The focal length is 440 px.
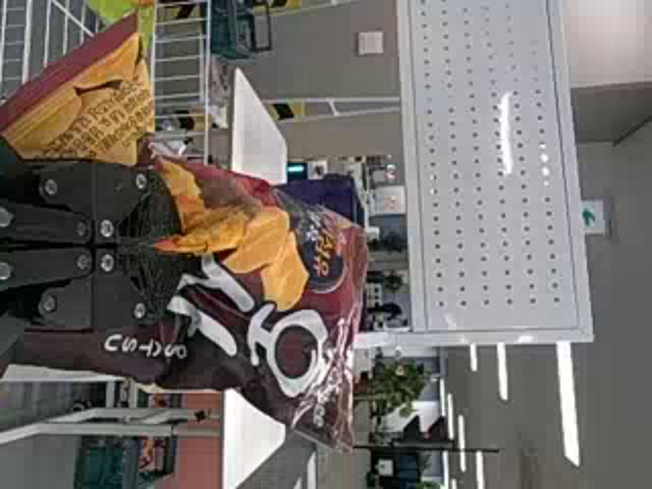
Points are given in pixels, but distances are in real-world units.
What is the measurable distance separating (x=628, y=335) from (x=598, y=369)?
1.443 ft

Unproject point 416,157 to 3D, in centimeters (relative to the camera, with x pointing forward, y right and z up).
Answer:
(51.7, 10.6, 10.2)

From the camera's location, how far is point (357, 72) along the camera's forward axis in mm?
2327

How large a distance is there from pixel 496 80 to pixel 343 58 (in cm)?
200.3

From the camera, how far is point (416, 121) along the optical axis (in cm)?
52.2

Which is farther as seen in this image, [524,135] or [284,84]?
[284,84]

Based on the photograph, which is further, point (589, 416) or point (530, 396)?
point (530, 396)

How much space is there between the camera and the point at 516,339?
18.75 inches

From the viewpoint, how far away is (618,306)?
2740mm

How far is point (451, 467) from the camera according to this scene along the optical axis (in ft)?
18.659

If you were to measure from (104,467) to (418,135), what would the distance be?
1807 mm

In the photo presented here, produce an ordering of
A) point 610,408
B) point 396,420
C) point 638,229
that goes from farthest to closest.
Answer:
point 396,420 → point 610,408 → point 638,229

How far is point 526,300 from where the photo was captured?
0.481 metres

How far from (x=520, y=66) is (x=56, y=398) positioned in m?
1.824

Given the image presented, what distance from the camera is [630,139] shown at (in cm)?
262.2

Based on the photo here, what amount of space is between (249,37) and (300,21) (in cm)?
42.3

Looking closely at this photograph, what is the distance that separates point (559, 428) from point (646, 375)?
3.818ft

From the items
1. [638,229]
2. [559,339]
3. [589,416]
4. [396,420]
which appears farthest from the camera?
[396,420]

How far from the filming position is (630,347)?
2.599 m

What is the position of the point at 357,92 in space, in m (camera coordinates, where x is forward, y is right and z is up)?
(2.315, 0.166, 0.798)

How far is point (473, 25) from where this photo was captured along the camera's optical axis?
53.1 cm

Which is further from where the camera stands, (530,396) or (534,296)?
(530,396)

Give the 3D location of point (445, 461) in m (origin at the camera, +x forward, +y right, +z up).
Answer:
(5.709, 1.550, -2.822)
